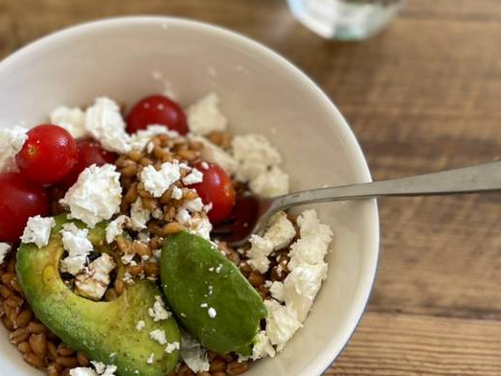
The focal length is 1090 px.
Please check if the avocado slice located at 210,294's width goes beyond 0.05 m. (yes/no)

No

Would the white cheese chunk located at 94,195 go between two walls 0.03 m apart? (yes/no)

Yes

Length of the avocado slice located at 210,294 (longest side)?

0.050 m

